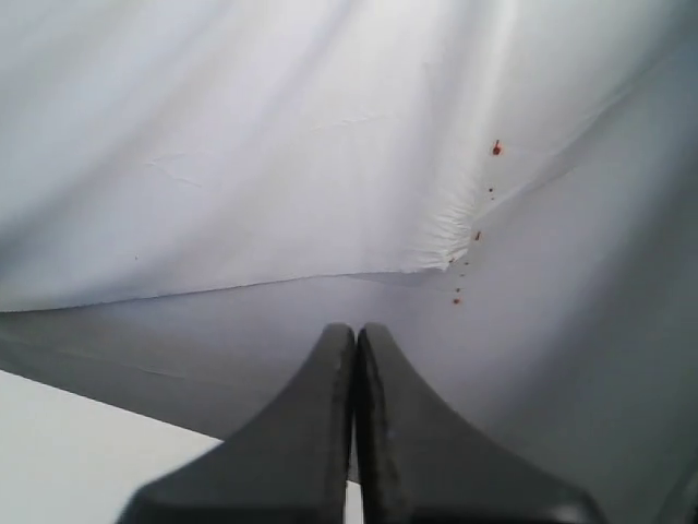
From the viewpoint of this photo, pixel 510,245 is 84.6 centimetres away.
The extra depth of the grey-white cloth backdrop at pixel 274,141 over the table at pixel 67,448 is 24.0 centimetres.
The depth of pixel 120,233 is 90.7 centimetres.
